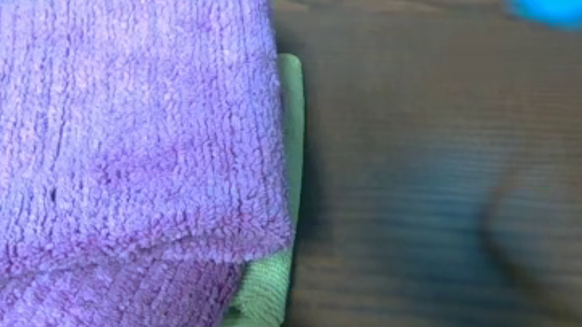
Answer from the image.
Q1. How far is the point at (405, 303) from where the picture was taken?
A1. approximately 0.194 metres

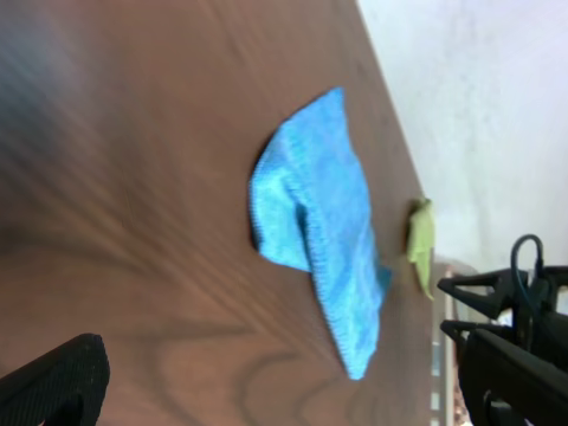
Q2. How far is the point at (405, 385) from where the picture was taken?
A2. approximately 0.680 metres

